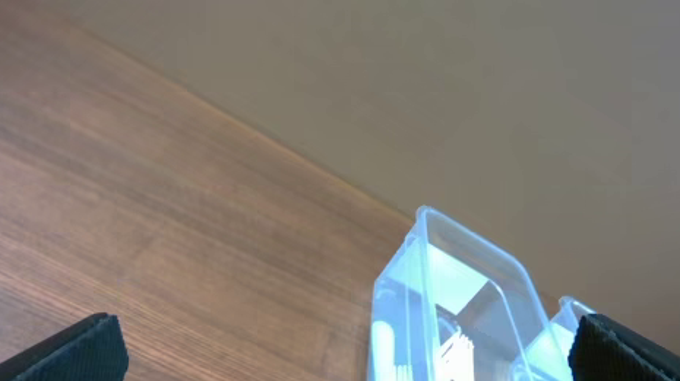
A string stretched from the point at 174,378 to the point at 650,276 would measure 68.5 centimetres.
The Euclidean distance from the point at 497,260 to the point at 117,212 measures 35.8 centimetres.
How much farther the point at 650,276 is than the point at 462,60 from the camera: 12.2 centimetres.
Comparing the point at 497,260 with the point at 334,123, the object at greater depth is the point at 334,123.
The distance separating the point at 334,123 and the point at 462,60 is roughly 18.1 centimetres.
